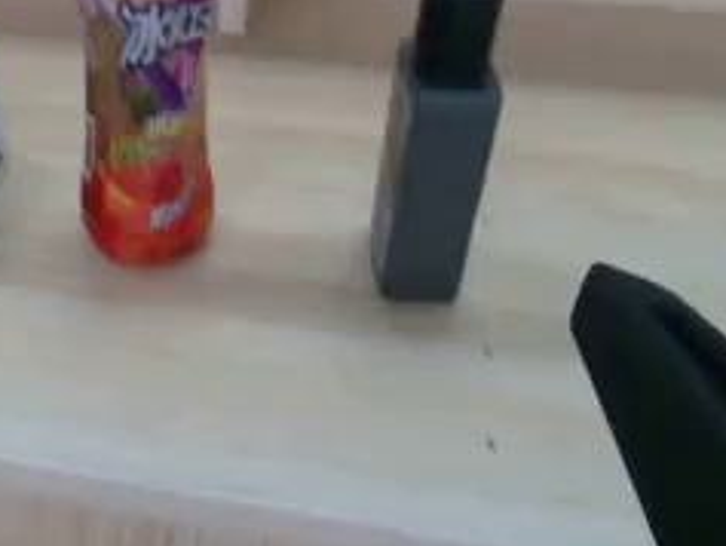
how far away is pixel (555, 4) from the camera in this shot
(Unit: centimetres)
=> 74.5 cm
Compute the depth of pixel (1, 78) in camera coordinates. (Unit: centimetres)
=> 61.5 cm
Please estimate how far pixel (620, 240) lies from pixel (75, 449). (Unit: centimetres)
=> 28.9 cm
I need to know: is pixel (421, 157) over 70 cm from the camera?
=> No
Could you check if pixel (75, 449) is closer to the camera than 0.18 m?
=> No
